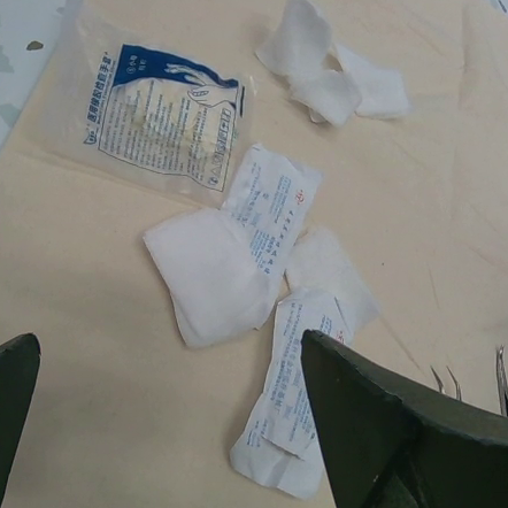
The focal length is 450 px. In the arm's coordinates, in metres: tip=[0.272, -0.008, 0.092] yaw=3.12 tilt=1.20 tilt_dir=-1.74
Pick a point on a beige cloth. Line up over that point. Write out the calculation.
Beige cloth: at (441, 221)
Where the gripper would land: (119, 364)
Error right in the image ≈ 0.240 m
Error up in the image ≈ 0.113 m
Image right, in the arm's axes = (cos(yaw), sin(yaw)) = (cos(3.12), sin(3.12)) = (-1.000, 0.022)
Image up, in the arm's axes = (-sin(yaw), cos(yaw)) = (-0.022, -1.000)
Move = error right · image right + error up · image up = 0.240 · (-1.000, 0.022) + 0.113 · (-0.022, -1.000) = (-0.242, -0.108) m
New position = tip + move = (0.272, -0.008) + (-0.242, -0.108) = (0.030, -0.116) m
Distance to move = √((-0.242)² + (-0.108)²) = 0.265 m
Lined up to begin with (within 0.02 m)? 0.265 ≥ 0.02, so no
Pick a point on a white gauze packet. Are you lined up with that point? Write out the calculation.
White gauze packet: at (275, 453)
Where the gripper would land: (119, 364)
Error right in the image ≈ 0.081 m
Error up in the image ≈ -0.043 m
Image right, in the arm's axes = (cos(yaw), sin(yaw)) = (cos(3.12), sin(3.12)) = (-1.000, 0.022)
Image up, in the arm's axes = (-sin(yaw), cos(yaw)) = (-0.022, -1.000)
Move = error right · image right + error up · image up = 0.081 · (-1.000, 0.022) + (-0.043) · (-0.022, -1.000) = (-0.080, 0.045) m
New position = tip + move = (0.272, -0.008) + (-0.080, 0.045) = (0.192, 0.037) m
Distance to move = √((-0.080)² + 0.045²) = 0.092 m
Lined up (within 0.02 m)? 0.092 ≥ 0.02, so no
